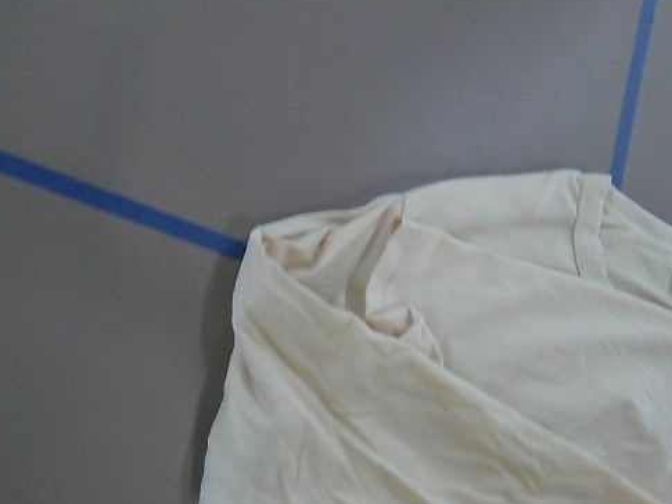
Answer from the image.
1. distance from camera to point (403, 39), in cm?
38 cm
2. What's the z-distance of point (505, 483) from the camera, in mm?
348 mm
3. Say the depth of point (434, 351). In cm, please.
35 cm
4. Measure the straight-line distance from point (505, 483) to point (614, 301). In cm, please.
13 cm
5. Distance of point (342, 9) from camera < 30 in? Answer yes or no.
yes
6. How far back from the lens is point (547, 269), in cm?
38 cm
